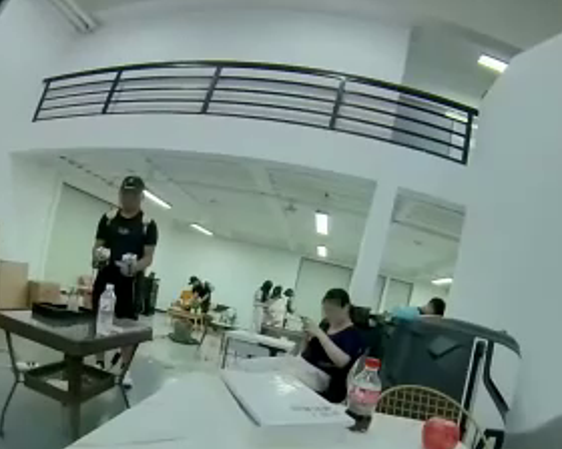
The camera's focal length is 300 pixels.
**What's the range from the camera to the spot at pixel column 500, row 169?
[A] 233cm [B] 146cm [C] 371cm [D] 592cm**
A

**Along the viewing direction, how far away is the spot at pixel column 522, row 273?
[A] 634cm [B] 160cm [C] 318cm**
B

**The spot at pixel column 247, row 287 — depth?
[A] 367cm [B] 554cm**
B

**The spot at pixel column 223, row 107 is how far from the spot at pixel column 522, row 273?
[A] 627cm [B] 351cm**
B

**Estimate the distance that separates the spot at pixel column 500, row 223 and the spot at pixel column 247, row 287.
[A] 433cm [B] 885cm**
A

